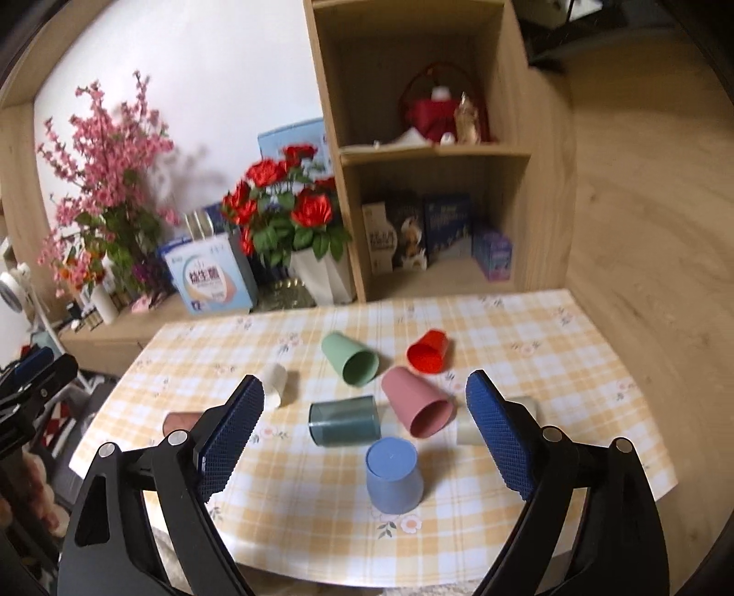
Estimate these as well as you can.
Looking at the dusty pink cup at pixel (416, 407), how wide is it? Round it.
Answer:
7 centimeters.
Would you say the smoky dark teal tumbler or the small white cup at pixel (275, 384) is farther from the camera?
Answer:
The small white cup.
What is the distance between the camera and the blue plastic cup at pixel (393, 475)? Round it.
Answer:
24 centimeters.
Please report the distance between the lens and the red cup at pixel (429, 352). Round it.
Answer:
50 centimeters.
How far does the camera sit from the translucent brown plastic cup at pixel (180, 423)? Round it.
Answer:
36 centimeters.
